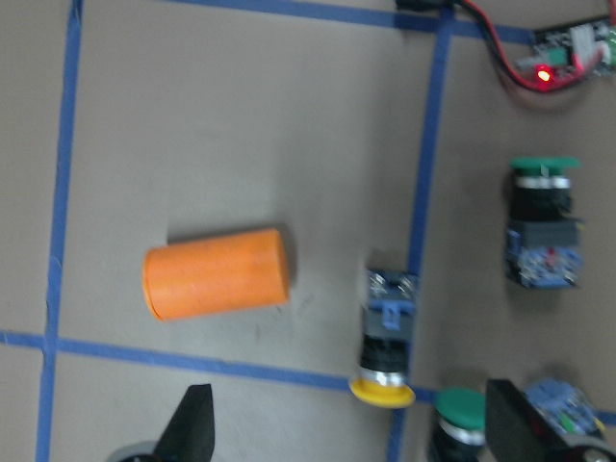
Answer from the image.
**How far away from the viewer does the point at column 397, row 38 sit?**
~28.8 cm

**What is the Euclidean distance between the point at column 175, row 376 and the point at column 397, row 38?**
~27.1 cm

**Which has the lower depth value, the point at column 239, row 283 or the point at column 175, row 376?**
The point at column 239, row 283

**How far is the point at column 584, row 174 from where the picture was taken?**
~29.1 cm

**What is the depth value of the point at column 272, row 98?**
~29.3 cm

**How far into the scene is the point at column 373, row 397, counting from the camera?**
~26.5 cm

